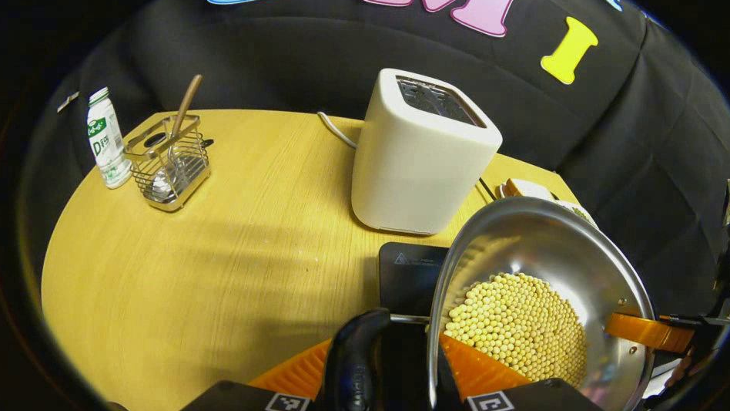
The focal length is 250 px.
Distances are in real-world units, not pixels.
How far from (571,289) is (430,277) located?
17.4 cm

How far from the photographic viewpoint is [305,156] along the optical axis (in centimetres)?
38.7

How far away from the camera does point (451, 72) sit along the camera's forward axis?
19.69 inches

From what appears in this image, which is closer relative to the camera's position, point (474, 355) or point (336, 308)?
point (474, 355)

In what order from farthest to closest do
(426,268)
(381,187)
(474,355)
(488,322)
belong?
(381,187)
(426,268)
(488,322)
(474,355)

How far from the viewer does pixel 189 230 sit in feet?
0.800

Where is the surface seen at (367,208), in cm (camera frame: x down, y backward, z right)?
(0.4, -27.1, 0.3)

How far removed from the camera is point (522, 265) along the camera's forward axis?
206 millimetres

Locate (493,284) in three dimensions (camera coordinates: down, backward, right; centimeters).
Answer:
(7.8, -18.7, 11.2)

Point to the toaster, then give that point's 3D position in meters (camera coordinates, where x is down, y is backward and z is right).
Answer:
(420, 156), at (-0.048, -0.207, 0.047)

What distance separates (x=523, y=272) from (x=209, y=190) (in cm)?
39.8

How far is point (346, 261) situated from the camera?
0.260m

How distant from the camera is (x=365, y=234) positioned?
0.959 feet

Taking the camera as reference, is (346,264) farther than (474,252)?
Yes

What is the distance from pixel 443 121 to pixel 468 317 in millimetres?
176

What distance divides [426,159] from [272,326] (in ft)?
0.719

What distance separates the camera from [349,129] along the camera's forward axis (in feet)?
1.566

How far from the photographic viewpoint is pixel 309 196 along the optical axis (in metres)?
0.325

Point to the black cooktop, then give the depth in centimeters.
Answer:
(409, 271), 20.4 centimeters
